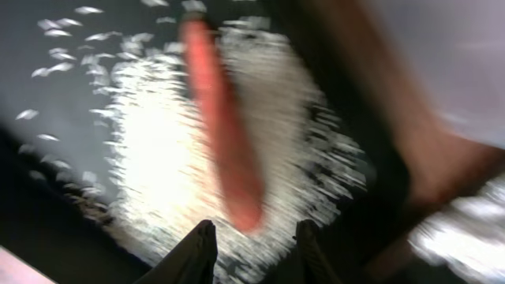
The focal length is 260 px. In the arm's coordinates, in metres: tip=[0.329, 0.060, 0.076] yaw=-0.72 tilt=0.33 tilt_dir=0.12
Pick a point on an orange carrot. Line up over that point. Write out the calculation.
Orange carrot: at (242, 186)
Spot straight below the gripper: (230, 181)
Error right in the picture ≈ 0.007 m
Error up in the picture ≈ -0.003 m
Picture right, in the arm's axes = (cos(yaw), sin(yaw)) = (cos(-0.72), sin(-0.72)) = (0.752, -0.659)
Picture up, in the arm's axes = (-sin(yaw), cos(yaw)) = (0.659, 0.752)
Move = error right × picture right + error up × picture up = 0.007 × (0.752, -0.659) + (-0.003) × (0.659, 0.752) = (0.003, -0.007) m
Target = tip + move = (0.329, 0.060) + (0.003, -0.007) = (0.332, 0.053) m
Length of the move = √(0.003² + (-0.007)²) = 0.008 m
Lined up before the move (within 0.02 m)? 0.008 < 0.02, so yes
